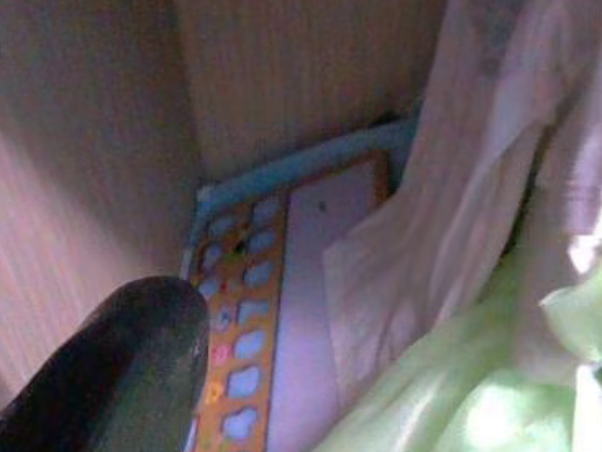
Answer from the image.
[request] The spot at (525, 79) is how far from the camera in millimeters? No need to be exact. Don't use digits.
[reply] two hundred fifty-six millimetres
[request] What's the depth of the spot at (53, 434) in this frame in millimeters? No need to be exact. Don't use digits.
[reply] sixty-five millimetres
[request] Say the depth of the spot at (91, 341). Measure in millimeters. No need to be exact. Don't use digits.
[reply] seventy-nine millimetres
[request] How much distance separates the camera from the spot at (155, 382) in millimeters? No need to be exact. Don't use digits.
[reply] eighty millimetres
